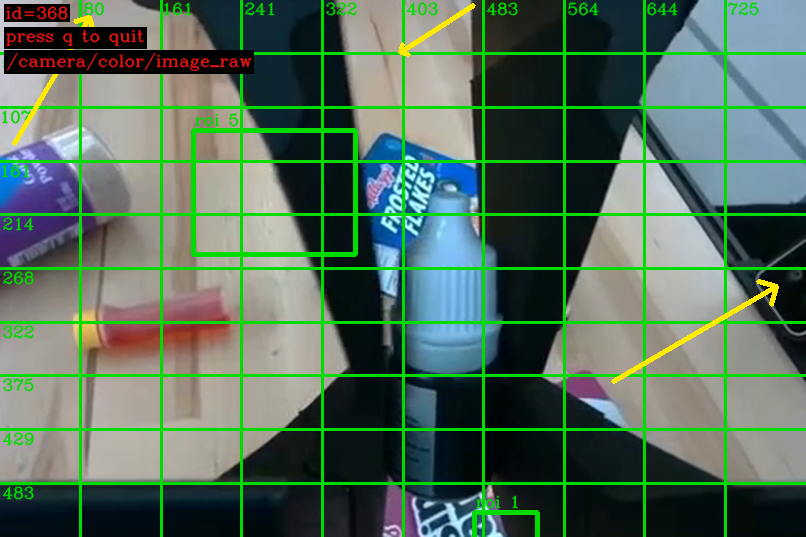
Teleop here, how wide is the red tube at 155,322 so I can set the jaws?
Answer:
That'd be about 2.1cm.
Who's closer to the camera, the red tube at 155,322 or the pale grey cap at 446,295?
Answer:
The pale grey cap is closer.
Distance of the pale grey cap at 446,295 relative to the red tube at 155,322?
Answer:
My estimate is 19.9cm.
